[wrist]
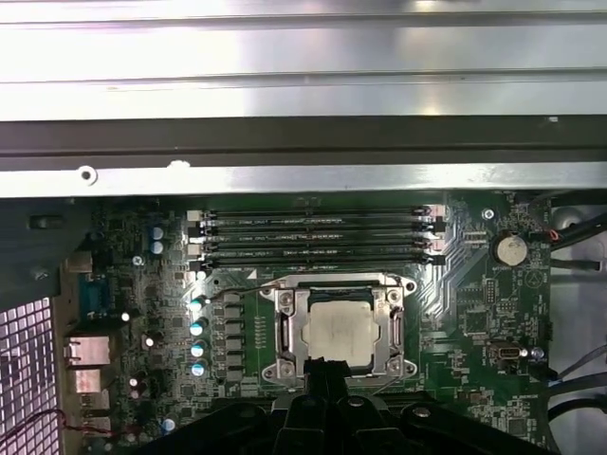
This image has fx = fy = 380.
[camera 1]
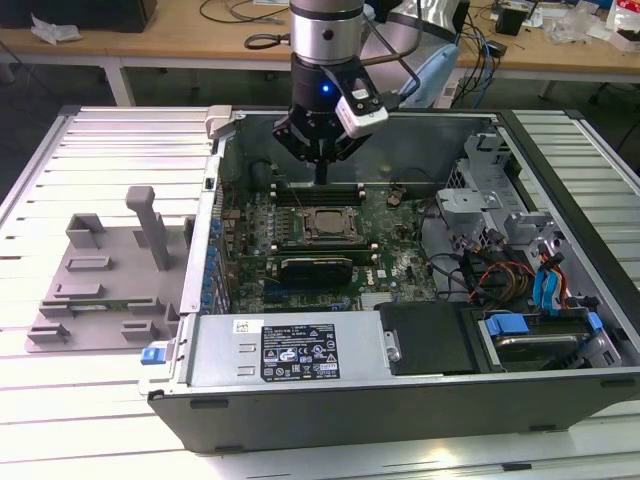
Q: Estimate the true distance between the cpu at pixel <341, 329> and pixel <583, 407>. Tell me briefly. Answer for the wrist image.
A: About 18.5 cm apart.
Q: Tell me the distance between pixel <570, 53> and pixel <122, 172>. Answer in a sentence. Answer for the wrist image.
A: That's roughly 31.6 cm.
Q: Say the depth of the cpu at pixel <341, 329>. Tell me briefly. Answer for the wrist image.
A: Roughly 24.3 cm.
